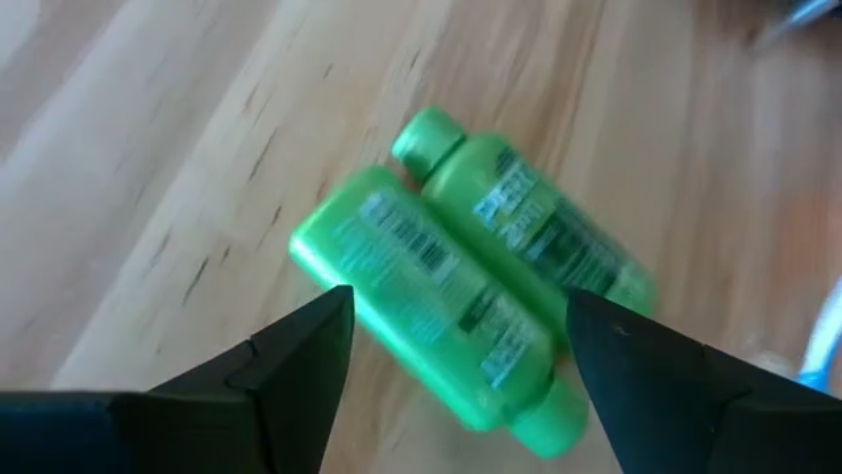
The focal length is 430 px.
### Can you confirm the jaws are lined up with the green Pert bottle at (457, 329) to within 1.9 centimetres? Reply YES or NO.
YES

